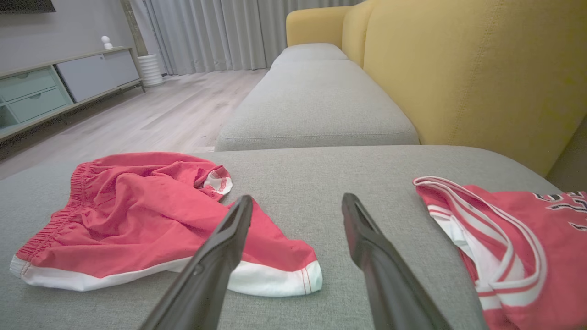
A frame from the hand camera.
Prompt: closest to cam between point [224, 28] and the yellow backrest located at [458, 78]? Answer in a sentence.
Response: The yellow backrest located at [458, 78] sits closer.

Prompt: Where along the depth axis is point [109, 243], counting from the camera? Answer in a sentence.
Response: I'd say 24.5 centimeters.

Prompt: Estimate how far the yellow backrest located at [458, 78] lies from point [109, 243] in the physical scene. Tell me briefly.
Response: Somewhere around 66.5 centimeters.

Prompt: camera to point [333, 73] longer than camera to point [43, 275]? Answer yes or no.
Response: Yes.

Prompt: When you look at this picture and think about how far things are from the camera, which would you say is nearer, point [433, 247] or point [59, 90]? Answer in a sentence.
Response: That would be point [433, 247].

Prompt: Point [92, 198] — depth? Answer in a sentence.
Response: That's 29.1 centimeters.

